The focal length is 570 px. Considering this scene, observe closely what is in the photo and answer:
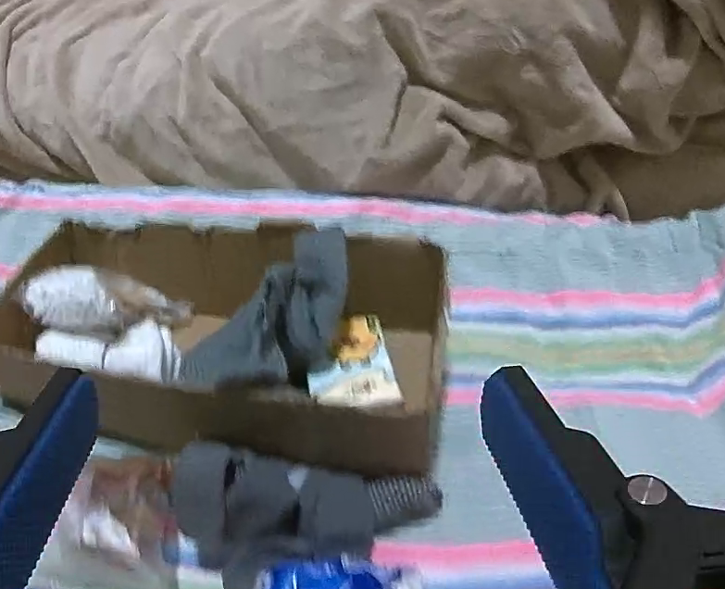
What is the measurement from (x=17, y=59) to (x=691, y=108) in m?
0.687

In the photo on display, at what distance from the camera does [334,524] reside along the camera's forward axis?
241mm

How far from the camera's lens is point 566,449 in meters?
0.090

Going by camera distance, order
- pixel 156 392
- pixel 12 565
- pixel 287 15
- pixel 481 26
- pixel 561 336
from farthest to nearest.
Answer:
pixel 287 15, pixel 481 26, pixel 561 336, pixel 156 392, pixel 12 565

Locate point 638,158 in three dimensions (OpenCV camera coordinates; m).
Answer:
(0.237, -0.106, 0.434)

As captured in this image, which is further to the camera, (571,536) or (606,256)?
(606,256)

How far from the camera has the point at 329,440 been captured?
24.8 centimetres

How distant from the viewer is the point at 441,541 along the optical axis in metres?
0.258

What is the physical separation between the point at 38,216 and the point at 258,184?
7.97 inches

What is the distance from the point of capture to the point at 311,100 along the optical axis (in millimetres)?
425

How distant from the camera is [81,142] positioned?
19.35 inches

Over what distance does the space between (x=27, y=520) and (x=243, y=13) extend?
484 mm

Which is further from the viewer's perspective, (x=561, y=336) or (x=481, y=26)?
(x=481, y=26)

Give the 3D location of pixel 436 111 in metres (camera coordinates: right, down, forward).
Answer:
(0.058, -0.135, 0.410)

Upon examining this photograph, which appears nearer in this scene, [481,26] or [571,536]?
[571,536]

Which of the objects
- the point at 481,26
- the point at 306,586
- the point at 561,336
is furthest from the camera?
the point at 481,26

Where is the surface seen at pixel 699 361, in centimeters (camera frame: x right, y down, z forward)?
(23.3, 5.3, 34.4)

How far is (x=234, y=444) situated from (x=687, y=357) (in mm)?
298

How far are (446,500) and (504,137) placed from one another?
285mm

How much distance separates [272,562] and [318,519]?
1.21 inches

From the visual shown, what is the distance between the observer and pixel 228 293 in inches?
14.10

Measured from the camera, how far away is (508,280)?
0.388 metres

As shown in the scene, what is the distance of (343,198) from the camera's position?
44.0 centimetres
